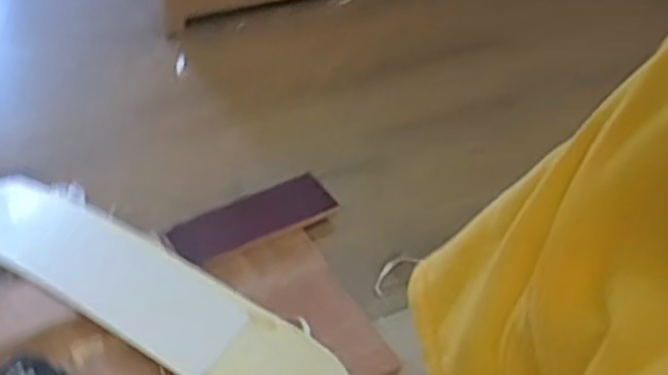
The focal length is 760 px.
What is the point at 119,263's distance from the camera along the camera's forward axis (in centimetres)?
97.9

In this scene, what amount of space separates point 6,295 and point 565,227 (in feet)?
2.636

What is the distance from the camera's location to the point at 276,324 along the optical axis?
95.9 centimetres

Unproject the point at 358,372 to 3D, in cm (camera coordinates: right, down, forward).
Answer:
(2.8, 23.2, 94.6)

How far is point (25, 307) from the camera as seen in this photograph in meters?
0.897

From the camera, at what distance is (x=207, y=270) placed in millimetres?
1004

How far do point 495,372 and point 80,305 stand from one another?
70.8cm

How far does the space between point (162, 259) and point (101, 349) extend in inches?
6.09

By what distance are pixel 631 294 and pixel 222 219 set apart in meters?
0.849

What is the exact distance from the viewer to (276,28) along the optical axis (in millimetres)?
1443

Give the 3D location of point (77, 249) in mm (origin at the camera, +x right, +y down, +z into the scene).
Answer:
(-340, 81, 964)

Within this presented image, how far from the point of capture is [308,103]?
1.344 m

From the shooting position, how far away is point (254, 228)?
1.088 meters

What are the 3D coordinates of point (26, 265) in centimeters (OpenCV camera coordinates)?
(-40.5, 10.1, 94.7)

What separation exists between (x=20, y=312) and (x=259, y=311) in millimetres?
302

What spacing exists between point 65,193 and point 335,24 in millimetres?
689

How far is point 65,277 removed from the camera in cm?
94.9

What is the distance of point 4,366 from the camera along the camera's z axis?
2.704ft
